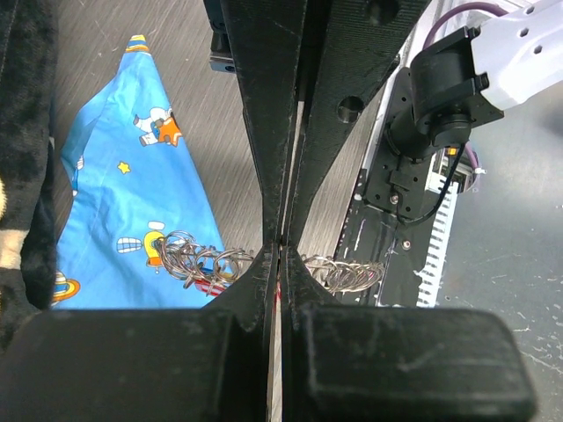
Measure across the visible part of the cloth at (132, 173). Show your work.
True size ~ 13.6 cm
Endpoints: (66, 170), (198, 177)
Size in the image = sqrt((198 - 66)**2 + (177 - 170)**2) = 132 px
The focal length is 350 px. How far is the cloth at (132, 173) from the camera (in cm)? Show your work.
Distance from the camera = focal length * true size / size in the image = 350 * 13.6 / 132 = 36.1 cm
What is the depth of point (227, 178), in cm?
38.7
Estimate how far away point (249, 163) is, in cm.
39.6
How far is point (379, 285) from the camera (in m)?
0.389
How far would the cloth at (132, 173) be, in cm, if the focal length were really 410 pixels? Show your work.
Distance from the camera = focal length * true size / size in the image = 410 * 13.6 / 132 = 42.2 cm
